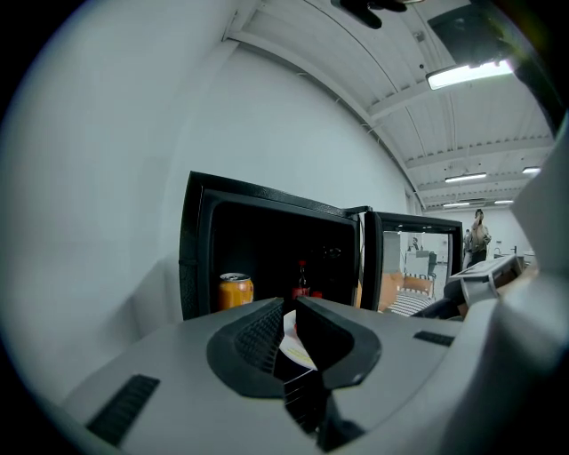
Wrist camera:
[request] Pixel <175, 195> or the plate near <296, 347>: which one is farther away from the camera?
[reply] pixel <175, 195>
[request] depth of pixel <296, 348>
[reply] 15.5 centimeters
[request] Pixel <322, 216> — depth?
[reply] 25.1 centimeters
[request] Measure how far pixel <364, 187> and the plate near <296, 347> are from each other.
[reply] 163.4 centimeters
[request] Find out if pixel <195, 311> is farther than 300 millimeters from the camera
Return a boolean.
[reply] false
